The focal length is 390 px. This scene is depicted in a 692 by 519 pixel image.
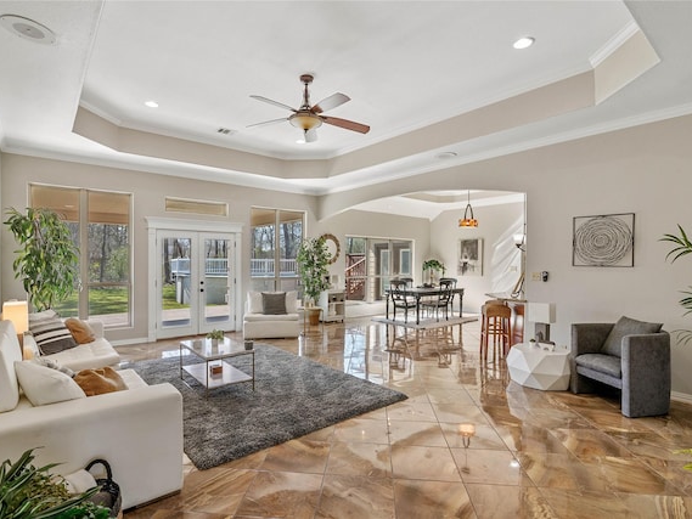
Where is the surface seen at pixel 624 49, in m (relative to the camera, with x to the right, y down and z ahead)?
(2.42, -1.84, 3.45)

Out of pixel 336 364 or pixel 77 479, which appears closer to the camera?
pixel 77 479

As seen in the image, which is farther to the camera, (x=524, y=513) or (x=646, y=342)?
(x=646, y=342)

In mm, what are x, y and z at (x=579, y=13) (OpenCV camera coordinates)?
(1828, -1930, 3099)

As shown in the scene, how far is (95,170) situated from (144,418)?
16.9ft

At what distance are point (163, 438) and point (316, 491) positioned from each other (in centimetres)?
102

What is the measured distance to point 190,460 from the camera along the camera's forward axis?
281 centimetres

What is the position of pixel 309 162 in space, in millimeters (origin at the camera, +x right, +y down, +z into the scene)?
(-697, -1834, 7253)

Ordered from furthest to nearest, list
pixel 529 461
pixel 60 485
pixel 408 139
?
pixel 408 139
pixel 529 461
pixel 60 485

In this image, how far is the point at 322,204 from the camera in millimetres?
8689

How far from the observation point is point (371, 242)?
1050 centimetres

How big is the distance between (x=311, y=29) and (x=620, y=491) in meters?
4.05

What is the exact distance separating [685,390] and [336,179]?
5647mm

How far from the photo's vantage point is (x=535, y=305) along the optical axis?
15.1ft

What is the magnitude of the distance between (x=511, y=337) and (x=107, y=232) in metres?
6.60

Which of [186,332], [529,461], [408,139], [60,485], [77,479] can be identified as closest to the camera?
[60,485]

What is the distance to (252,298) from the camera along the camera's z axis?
278 inches

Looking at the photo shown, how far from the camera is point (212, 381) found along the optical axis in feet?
13.3

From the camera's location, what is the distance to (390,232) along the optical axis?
10.7 metres

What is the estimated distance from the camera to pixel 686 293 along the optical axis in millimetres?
3967

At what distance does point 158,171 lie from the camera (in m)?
6.52

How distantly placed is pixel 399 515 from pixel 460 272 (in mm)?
9068

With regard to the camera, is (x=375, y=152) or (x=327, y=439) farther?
(x=375, y=152)
